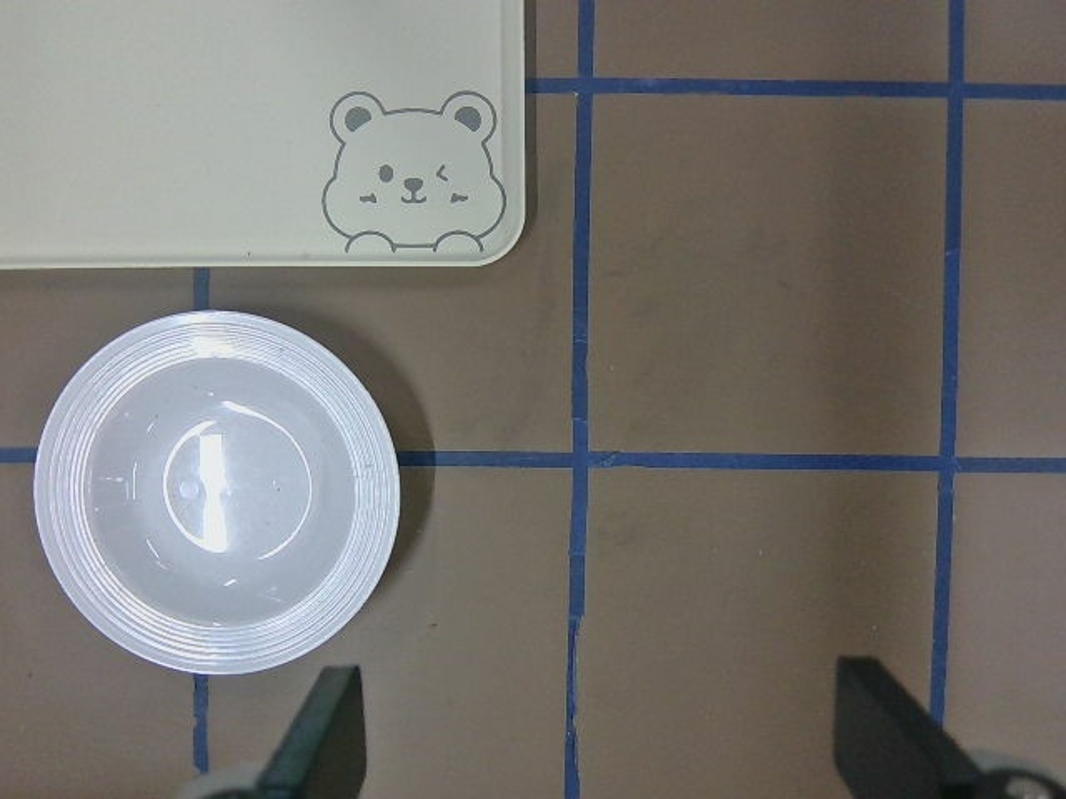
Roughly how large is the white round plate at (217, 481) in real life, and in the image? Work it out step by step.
Real span ≈ 22.3 cm
Edge pixels: (35, 492), (398, 492)
Span in the image = 398 − 35 = 363 px
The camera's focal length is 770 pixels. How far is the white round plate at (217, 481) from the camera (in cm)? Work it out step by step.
Distance from the camera = focal length × real span ÷ span in the image = 770 × 22.3 ÷ 363 = 47.3 cm
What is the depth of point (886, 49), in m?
0.496
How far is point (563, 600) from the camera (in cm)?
50.8
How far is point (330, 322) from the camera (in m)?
0.502
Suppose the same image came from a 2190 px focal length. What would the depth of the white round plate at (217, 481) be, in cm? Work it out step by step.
Distance from the camera = focal length × real span ÷ span in the image = 2190 × 22.3 ÷ 363 = 134.5 cm
